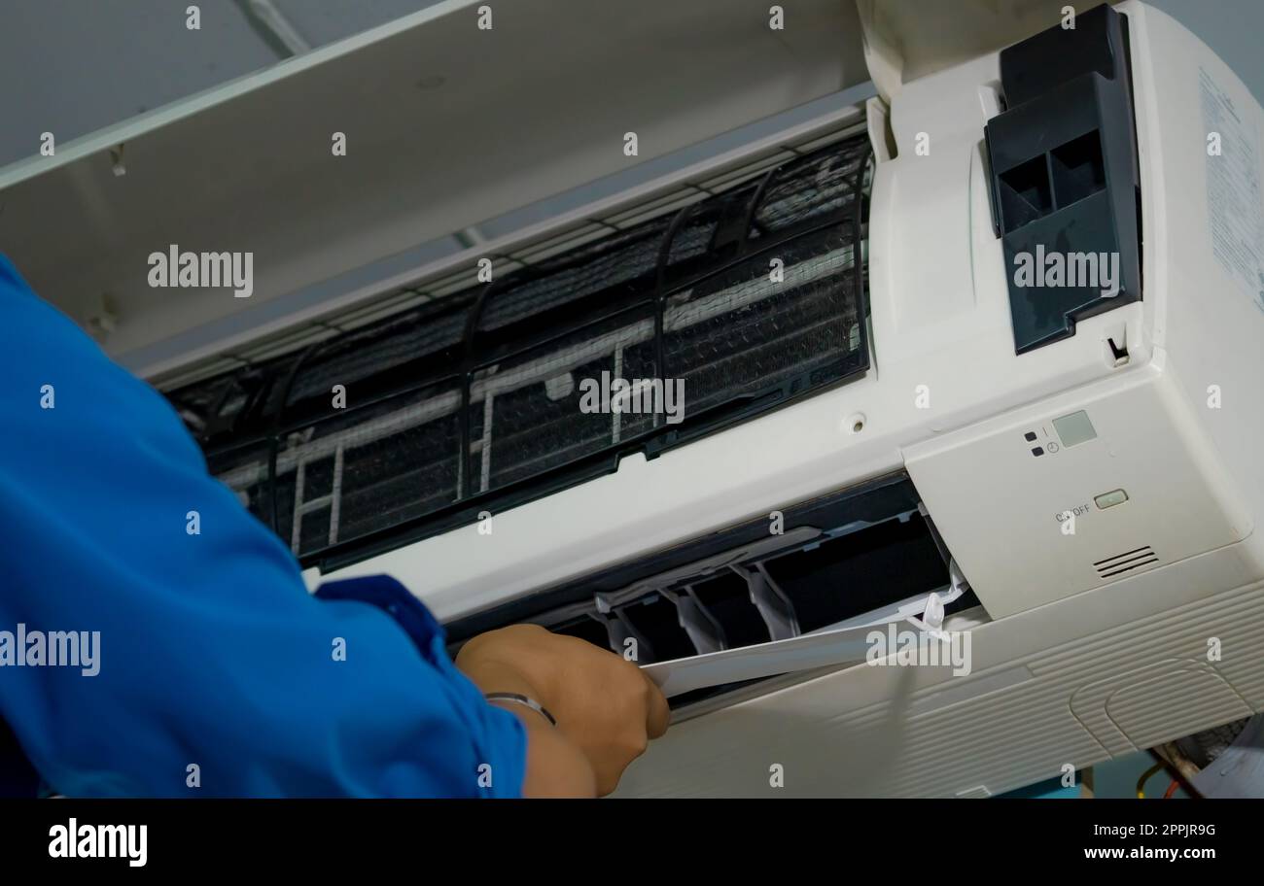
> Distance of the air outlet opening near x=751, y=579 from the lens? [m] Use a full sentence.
The distance from the camera to the air outlet opening near x=751, y=579 is 1.2 meters.
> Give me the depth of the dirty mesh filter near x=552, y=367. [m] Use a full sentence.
Seen from the camera, the dirty mesh filter near x=552, y=367 lies at a depth of 1.3 meters.
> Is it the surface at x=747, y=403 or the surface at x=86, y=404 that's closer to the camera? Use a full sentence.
Depth-wise, of the surface at x=747, y=403 and the surface at x=86, y=404, the nearer is the surface at x=86, y=404.
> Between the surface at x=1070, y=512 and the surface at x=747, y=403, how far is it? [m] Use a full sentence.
In the real scene, the surface at x=747, y=403 and the surface at x=1070, y=512 are separated by 0.2 meters, point to point.
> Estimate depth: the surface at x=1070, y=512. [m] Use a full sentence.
The surface at x=1070, y=512 has a depth from the camera of 1.1 meters.
